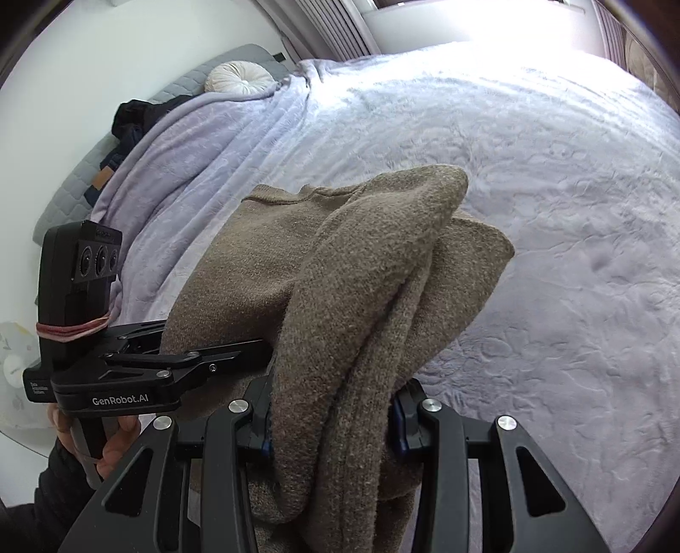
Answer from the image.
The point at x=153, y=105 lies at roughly 61.5 cm from the camera.
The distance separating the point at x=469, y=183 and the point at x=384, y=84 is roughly 61.8 cm.
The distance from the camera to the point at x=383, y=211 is 9.5 cm.
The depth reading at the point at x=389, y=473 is 7.6 cm.
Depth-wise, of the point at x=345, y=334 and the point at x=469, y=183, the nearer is the point at x=345, y=334.
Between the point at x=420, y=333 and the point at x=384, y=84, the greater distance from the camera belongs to the point at x=384, y=84.
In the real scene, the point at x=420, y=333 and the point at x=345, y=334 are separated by 3.3 cm, point to point.
